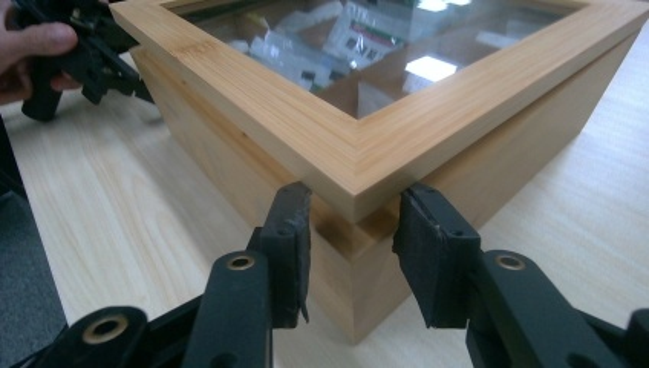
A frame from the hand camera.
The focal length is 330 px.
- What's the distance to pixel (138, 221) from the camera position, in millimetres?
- Pixel (138, 221) lies at roughly 217 mm from the camera.
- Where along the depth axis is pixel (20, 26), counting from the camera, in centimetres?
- From the viewpoint of this photo, pixel (20, 26) is 24.5 cm away.
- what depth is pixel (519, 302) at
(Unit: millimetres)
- The camera sees pixel (519, 302) at a depth of 57 mm.
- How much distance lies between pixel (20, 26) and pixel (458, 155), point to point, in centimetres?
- The vector from pixel (20, 26) to pixel (458, 155) has a length of 31.8 cm.
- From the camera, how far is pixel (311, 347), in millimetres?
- Along the camera's viewing axis, pixel (311, 347) is 155 mm out.
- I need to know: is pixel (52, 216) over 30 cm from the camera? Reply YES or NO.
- NO
